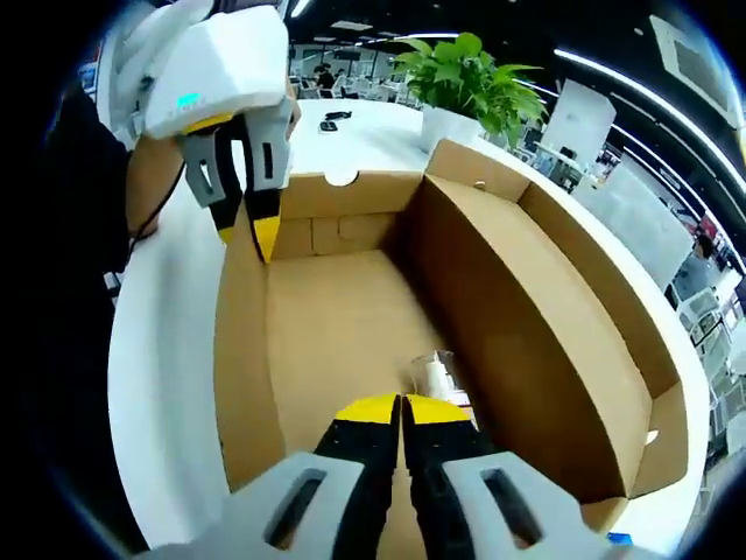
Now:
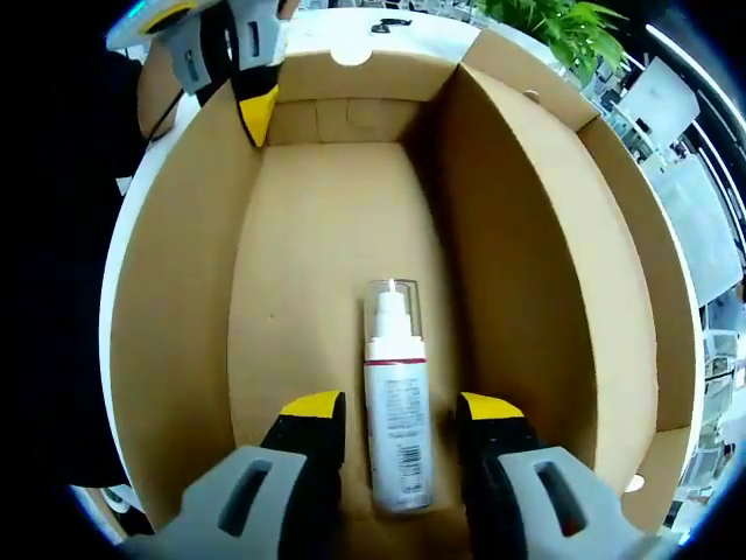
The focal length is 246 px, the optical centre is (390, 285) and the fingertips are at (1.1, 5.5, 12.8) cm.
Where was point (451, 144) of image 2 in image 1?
[427, 245]
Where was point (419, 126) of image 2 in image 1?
[395, 233]
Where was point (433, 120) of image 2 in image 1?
[406, 226]
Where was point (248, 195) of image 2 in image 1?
[265, 307]
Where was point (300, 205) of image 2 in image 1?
[314, 315]
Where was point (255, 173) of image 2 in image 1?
[266, 287]
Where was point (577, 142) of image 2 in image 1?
[522, 214]
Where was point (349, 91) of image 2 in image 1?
[341, 209]
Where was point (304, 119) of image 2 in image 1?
[301, 235]
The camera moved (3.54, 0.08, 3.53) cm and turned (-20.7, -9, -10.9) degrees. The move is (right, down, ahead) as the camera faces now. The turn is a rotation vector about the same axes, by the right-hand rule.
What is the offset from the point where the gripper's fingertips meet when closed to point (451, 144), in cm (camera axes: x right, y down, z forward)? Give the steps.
Same point in image 1: (427, 245)
Lens distortion: too large to triangulate
Depth by eye ≈ 15.1 cm
Right of the camera ≈ 4.4 cm
Down from the camera ≈ -10.1 cm
Offset = (right, down, depth) - fingertips = (4.4, -10.1, 15.1) - (1.1, 5.5, 12.8) = (3.3, -15.6, 2.3) cm
Between the fingers? no
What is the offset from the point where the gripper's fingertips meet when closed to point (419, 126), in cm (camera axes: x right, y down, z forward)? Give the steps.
Same point in image 1: (395, 233)
Lens distortion: too large to triangulate
Depth by eye ≈ 17.3 cm
Right of the camera ≈ 2.4 cm
Down from the camera ≈ -13.2 cm
Offset = (right, down, depth) - fingertips = (2.4, -13.2, 17.3) - (1.1, 5.5, 12.8) = (1.3, -18.7, 4.5) cm
Between the fingers? no
